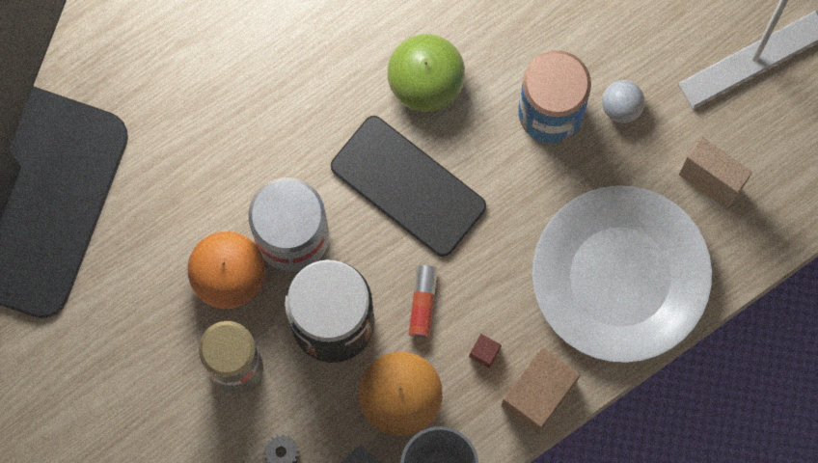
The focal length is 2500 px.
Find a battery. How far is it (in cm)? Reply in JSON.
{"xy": [422, 301], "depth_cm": 246.3}
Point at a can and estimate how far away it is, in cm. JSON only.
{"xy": [231, 357], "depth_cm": 233.9}
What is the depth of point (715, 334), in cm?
321.7
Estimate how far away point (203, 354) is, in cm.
234.0
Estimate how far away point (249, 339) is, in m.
2.34
